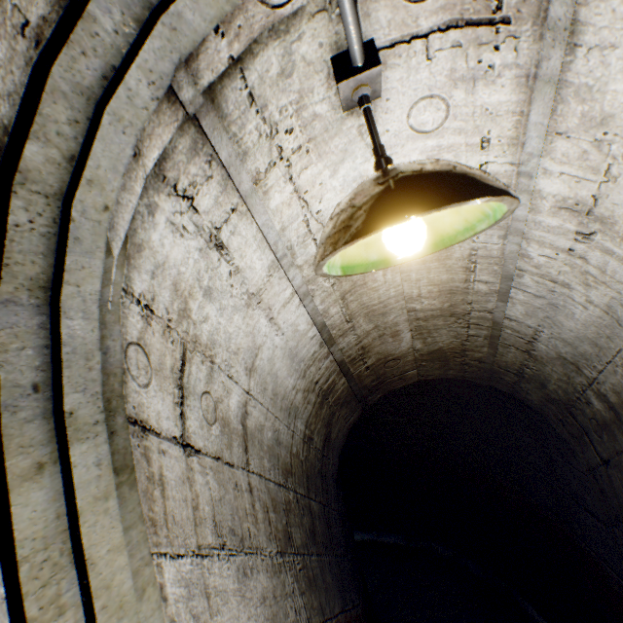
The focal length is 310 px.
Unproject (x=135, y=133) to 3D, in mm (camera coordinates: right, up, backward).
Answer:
(-388, 393, -688)

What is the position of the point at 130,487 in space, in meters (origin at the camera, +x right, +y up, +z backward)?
(-0.43, -0.42, -0.75)

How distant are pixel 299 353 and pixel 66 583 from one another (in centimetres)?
107

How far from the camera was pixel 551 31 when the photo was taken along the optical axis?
0.71 m

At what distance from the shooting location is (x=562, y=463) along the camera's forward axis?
7.47 feet

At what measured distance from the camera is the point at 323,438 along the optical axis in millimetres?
2064

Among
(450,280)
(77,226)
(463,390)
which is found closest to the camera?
(77,226)

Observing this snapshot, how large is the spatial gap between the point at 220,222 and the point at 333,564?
221 centimetres

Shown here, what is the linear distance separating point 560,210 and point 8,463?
1549mm

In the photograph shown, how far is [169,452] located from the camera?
3.04ft

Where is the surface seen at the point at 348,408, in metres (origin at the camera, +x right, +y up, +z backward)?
(0.26, -0.67, -2.16)

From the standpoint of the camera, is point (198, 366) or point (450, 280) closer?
point (198, 366)

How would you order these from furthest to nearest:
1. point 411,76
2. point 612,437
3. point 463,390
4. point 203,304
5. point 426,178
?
point 463,390
point 612,437
point 203,304
point 411,76
point 426,178

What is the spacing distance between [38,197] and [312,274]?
867 millimetres

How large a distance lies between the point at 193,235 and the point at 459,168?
72cm

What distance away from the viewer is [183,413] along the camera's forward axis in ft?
3.26

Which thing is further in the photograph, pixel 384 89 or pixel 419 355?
pixel 419 355

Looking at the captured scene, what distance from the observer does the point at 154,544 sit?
0.81 m

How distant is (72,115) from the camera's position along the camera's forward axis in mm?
587

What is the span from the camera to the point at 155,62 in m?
0.63

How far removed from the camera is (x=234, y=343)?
119cm

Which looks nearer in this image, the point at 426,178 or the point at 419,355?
the point at 426,178

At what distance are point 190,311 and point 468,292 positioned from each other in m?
1.24
